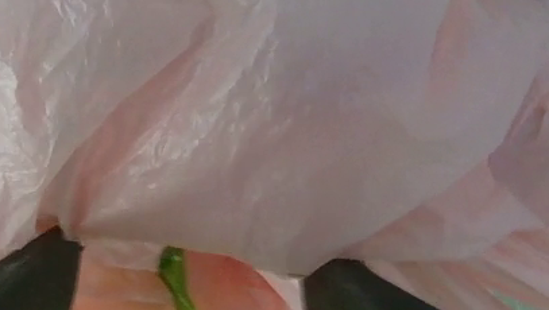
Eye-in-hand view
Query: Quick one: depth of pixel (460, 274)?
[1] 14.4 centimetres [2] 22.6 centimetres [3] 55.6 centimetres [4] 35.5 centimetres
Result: 1
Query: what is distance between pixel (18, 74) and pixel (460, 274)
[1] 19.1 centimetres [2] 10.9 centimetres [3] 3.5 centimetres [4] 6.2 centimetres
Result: 2
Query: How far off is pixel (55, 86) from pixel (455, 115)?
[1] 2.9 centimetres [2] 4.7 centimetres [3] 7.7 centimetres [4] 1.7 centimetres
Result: 3
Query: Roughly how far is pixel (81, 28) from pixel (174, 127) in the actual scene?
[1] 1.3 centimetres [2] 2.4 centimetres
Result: 2
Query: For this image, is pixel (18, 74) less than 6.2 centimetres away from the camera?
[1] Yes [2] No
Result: 2
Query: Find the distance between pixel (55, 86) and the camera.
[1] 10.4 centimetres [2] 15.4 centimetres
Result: 1
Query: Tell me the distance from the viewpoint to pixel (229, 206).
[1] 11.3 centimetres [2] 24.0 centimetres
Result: 1
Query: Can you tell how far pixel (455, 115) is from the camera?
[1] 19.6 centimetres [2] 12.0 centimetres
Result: 2
